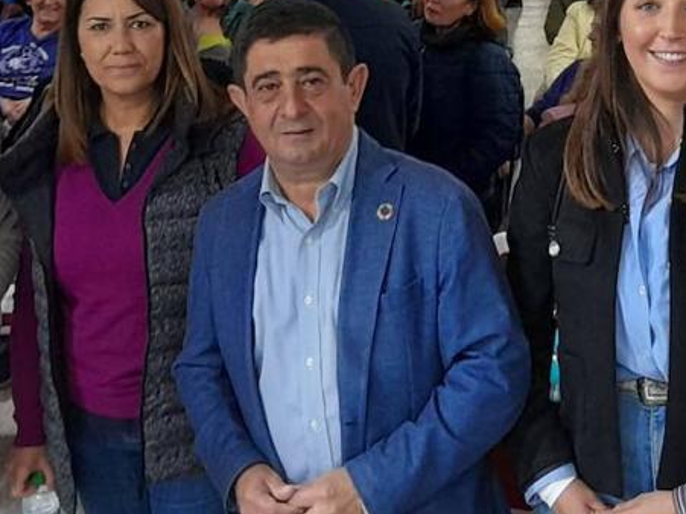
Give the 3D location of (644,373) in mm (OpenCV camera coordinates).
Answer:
(398, 154, 1911)

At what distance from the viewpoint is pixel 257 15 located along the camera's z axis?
206 cm

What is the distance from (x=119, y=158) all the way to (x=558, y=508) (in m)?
0.89

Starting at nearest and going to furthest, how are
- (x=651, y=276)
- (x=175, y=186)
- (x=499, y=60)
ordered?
(x=651, y=276)
(x=175, y=186)
(x=499, y=60)

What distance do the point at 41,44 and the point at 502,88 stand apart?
1.61 metres

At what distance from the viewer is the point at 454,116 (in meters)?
4.39

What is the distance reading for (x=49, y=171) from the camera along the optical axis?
234cm

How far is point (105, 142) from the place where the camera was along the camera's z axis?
2331 mm

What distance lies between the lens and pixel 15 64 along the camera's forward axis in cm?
494

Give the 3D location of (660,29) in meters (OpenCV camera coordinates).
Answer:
(0.41, -0.29, 1.83)

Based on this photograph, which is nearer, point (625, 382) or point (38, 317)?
point (625, 382)

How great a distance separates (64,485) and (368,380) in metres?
0.65

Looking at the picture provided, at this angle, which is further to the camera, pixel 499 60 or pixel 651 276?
pixel 499 60

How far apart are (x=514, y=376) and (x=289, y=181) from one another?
42 cm

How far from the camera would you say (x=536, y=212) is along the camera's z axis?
6.45ft

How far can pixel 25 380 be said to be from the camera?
95.0 inches

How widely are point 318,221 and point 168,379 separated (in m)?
0.42

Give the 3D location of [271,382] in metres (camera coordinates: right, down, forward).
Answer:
(-0.10, 0.18, 2.08)

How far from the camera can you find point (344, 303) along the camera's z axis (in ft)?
6.58

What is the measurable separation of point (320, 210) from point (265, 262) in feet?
0.37

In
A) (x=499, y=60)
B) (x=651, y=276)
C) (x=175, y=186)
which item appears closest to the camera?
(x=651, y=276)

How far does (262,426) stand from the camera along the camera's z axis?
2108 millimetres
